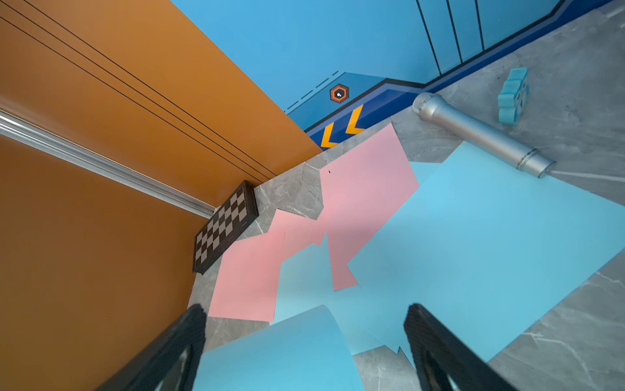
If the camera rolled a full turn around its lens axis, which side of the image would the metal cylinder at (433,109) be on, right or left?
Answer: right
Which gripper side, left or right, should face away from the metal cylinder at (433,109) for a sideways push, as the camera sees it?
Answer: left
